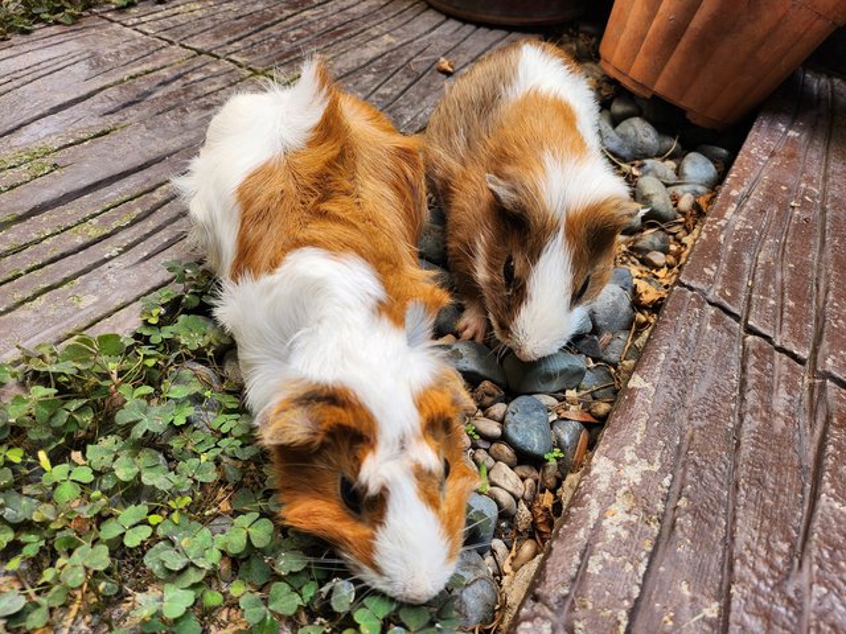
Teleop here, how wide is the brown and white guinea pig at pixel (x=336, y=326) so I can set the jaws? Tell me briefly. That'd be about 8.6 centimeters.
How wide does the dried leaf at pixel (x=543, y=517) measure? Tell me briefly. Something like 1.0 centimeters.
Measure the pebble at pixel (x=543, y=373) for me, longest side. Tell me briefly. around 4.0 centimeters
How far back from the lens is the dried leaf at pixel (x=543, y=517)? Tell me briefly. Depth: 36.2 centimeters.
